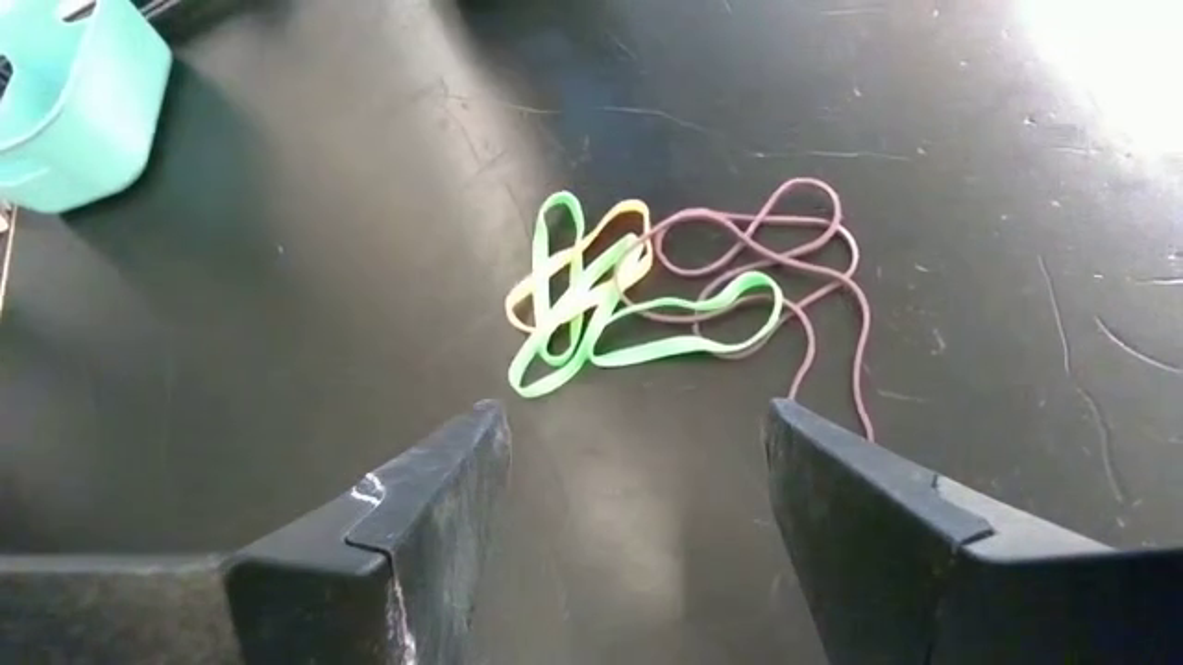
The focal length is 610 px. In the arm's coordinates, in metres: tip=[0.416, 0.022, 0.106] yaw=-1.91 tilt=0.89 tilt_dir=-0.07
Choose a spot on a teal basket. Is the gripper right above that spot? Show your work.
Teal basket: at (76, 93)
Where the gripper would land: (726, 532)
Error right in the image ≈ -0.332 m
Error up in the image ≈ 0.246 m
Image right, in the arm's axes = (cos(yaw), sin(yaw)) = (cos(-1.91), sin(-1.91)) = (-0.333, -0.943)
Image up, in the arm's axes = (-sin(yaw), cos(yaw)) = (0.943, -0.333)
Move = error right × image right + error up × image up = -0.332 × (-0.333, -0.943) + 0.246 × (0.943, -0.333) = (0.343, 0.231) m
New position = tip + move = (0.416, 0.022) + (0.343, 0.231) = (0.759, 0.253) m
Distance to move = √(0.343² + 0.231²) = 0.414 m
Lined up (within 0.02 m)? 0.414 ≥ 0.02, so no
